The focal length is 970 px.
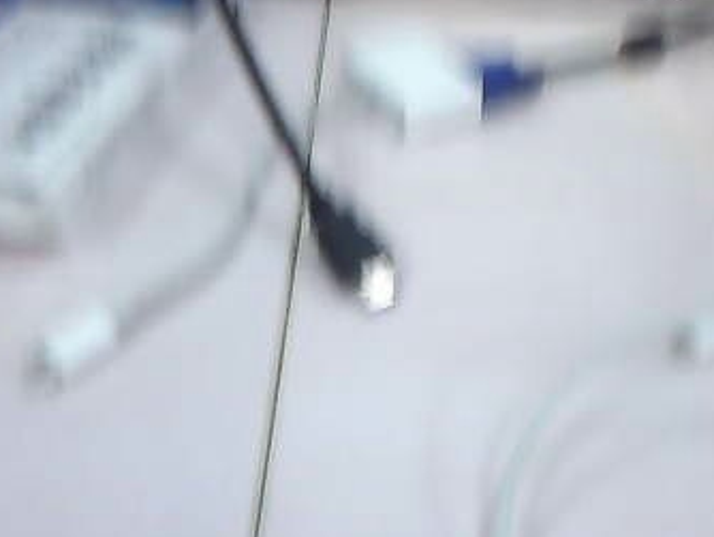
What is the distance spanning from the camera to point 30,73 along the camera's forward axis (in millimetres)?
401

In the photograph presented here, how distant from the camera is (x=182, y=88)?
43.2cm

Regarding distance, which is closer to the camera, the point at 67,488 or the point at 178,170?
the point at 67,488

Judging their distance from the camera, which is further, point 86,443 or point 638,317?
point 638,317

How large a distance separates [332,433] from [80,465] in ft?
0.22

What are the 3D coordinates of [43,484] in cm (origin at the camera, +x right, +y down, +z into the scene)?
(-8.2, 5.7, 27.0)

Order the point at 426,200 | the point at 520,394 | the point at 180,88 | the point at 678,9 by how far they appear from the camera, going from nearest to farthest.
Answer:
the point at 520,394 < the point at 426,200 < the point at 180,88 < the point at 678,9

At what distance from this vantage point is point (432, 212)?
0.37m

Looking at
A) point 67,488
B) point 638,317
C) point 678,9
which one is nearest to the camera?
point 67,488

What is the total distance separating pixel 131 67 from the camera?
0.41m

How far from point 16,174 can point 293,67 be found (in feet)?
0.52

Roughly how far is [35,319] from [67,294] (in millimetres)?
14

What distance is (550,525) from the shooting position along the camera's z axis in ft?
0.85

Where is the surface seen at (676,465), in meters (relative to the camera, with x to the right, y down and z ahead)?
(0.093, 0.057, 0.274)

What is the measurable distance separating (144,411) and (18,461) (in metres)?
0.04

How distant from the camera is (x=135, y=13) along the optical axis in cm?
45.1

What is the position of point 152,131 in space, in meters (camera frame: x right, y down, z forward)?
(-0.082, -0.055, 0.406)

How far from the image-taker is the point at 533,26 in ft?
1.67

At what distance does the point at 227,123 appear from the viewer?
1.378 ft

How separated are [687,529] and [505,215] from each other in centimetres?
15.1

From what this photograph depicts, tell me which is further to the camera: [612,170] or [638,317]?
[612,170]

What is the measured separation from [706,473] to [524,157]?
175 mm

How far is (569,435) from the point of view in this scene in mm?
283
